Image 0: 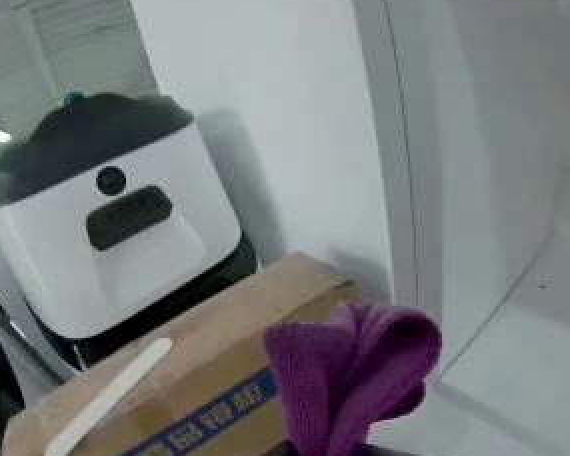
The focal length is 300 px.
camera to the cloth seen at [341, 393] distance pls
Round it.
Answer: 9 centimeters.
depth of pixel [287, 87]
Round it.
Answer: 55 centimeters.
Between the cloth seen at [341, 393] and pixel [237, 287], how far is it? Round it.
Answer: 44 centimeters.
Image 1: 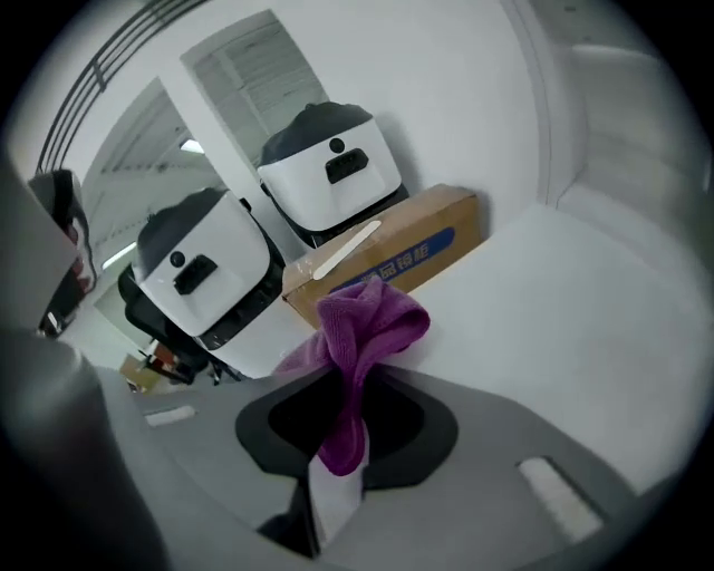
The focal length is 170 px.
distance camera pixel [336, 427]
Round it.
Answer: 9 centimeters.
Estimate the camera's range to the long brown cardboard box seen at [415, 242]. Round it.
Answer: 41 centimeters.
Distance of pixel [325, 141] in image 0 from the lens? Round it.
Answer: 53 centimeters.
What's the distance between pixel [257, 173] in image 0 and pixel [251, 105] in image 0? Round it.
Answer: 18 centimeters.
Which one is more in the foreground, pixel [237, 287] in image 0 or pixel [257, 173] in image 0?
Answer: Pixel [237, 287] in image 0.
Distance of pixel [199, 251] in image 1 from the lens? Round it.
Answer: 42 centimeters.
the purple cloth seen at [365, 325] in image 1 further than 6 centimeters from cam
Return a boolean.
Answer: True
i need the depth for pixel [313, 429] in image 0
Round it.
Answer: 8 centimeters.
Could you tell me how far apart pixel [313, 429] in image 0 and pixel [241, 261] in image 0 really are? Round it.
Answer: 66 centimeters.
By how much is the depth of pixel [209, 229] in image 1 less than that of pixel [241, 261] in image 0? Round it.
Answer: 30 centimeters.
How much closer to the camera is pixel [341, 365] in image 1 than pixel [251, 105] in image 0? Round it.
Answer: 59 centimeters.
